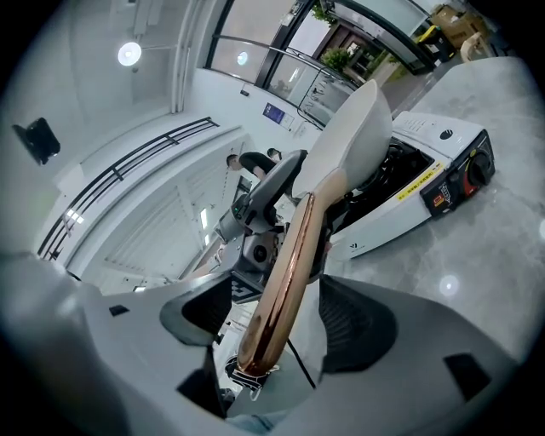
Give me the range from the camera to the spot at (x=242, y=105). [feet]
6.8
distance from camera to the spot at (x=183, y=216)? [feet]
8.8
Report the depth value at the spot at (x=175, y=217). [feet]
7.8
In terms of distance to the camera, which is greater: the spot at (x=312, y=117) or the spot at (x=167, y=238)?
spot at (x=167, y=238)
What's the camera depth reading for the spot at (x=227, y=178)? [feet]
12.0
